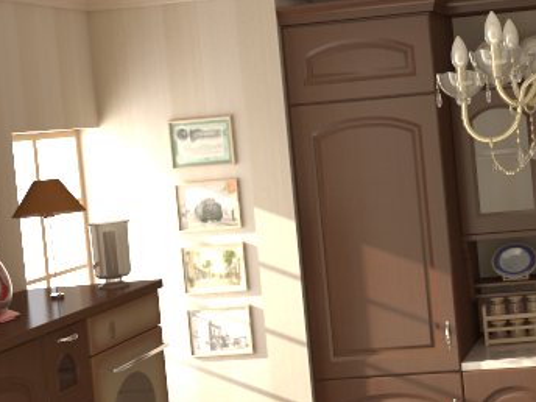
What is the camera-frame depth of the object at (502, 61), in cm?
583.5
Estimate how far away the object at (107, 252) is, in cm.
470.9
